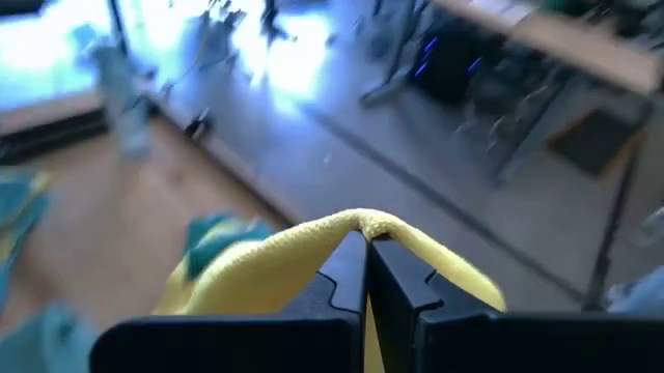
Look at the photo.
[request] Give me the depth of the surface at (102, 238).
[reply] approximately 1.8 ft
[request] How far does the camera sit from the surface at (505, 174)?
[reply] approximately 7.7 ft
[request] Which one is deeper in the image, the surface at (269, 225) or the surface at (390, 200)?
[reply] the surface at (390, 200)
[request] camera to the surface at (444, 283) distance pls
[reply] approximately 0.2 ft
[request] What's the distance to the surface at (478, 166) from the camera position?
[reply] approximately 8.1 ft
